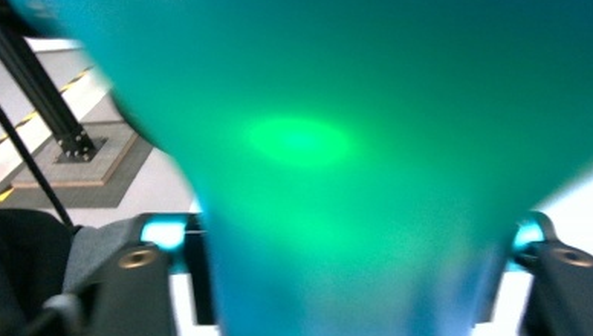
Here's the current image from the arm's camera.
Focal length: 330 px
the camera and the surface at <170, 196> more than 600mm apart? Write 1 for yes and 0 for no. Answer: 1
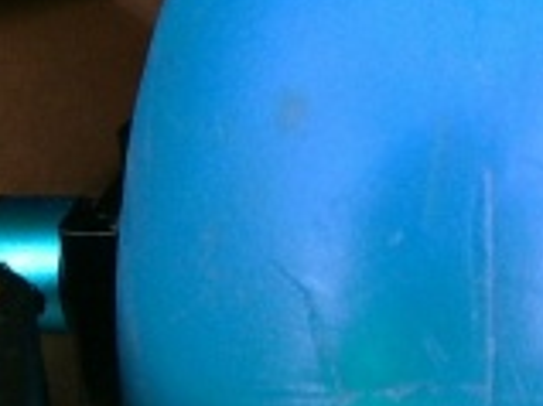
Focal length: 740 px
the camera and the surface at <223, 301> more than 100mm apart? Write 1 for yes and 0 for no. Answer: 0
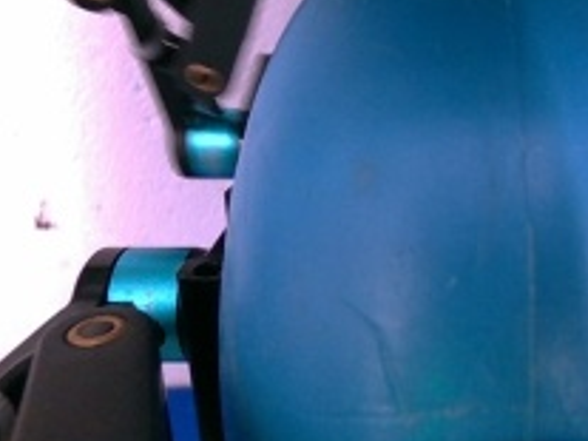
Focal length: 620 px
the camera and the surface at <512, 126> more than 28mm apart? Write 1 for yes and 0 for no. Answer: 1
